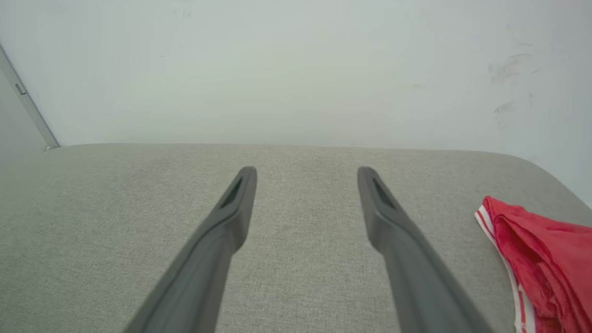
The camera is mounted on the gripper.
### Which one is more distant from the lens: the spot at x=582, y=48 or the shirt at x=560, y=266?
spot at x=582, y=48

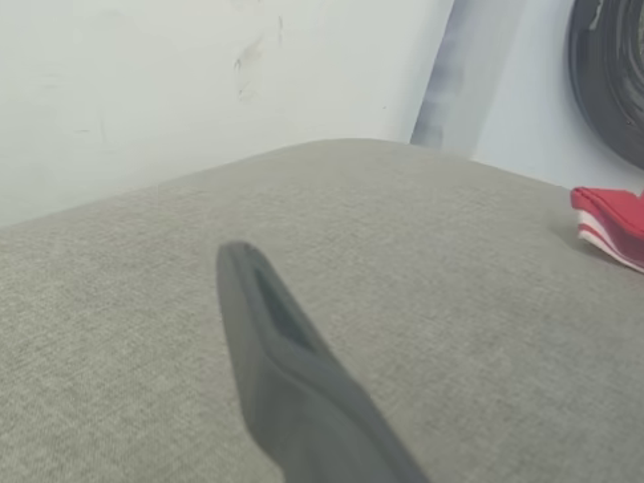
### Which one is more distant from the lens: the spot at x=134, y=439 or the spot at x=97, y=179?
spot at x=97, y=179

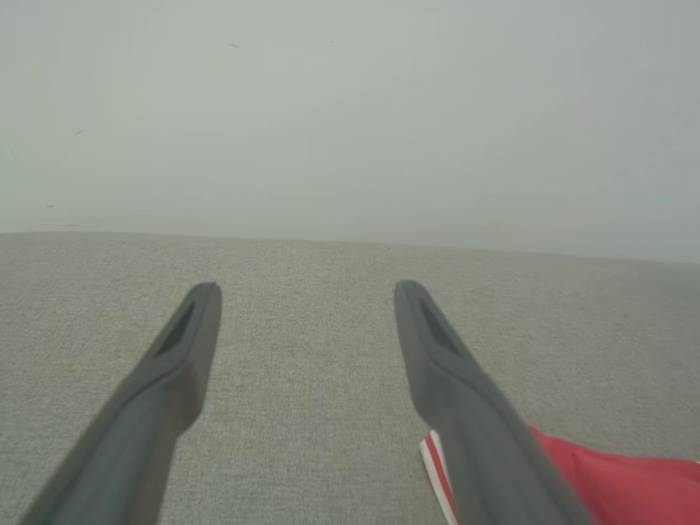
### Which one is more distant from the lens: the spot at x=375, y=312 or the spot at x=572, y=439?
spot at x=375, y=312

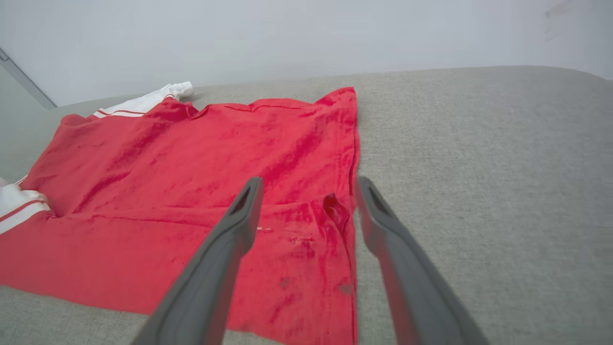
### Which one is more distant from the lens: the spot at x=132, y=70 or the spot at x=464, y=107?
spot at x=132, y=70

